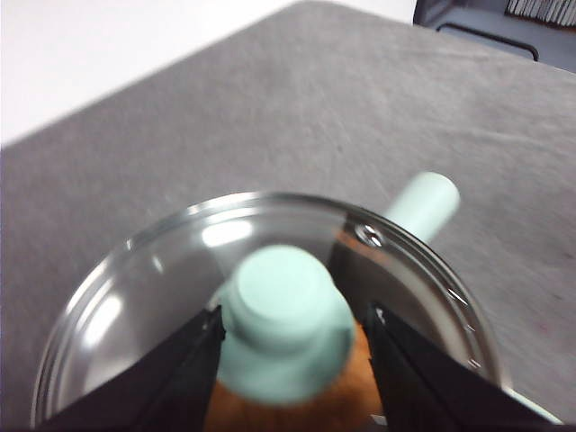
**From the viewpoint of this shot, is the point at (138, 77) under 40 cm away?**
no

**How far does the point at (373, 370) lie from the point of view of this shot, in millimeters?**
Depth: 112 mm.

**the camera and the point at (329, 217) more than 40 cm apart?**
no

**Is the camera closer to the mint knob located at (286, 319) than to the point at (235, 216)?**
yes

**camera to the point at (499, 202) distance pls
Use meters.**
Approximately 0.413 m.

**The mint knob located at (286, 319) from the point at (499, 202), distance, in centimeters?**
Around 37.1 cm.

